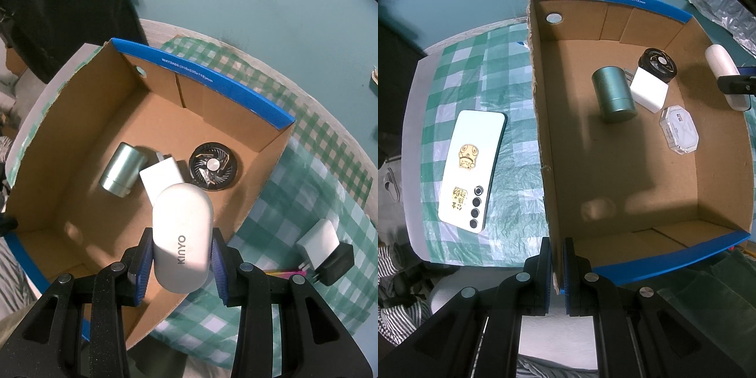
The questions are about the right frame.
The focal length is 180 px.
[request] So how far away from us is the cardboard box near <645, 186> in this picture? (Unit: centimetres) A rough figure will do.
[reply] 22 cm
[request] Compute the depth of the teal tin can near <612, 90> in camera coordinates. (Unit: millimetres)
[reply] 172 mm
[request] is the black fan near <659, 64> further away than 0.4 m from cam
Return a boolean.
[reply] false
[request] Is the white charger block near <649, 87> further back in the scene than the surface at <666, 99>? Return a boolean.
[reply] false
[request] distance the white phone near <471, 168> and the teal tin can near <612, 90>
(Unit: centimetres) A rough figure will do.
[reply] 19 cm
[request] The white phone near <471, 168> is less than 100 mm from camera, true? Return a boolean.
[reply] false
